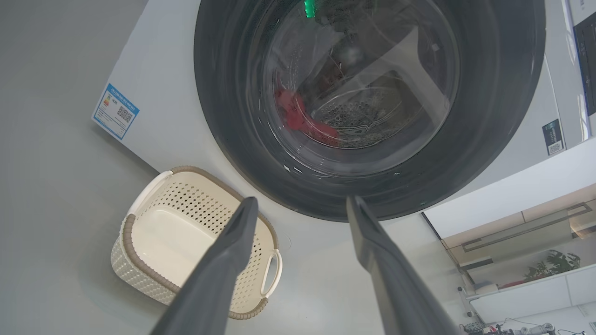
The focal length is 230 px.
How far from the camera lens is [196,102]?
0.39 meters

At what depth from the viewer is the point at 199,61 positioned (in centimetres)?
32.7

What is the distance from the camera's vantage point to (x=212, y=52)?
1.056ft

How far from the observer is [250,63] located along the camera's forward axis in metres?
0.35
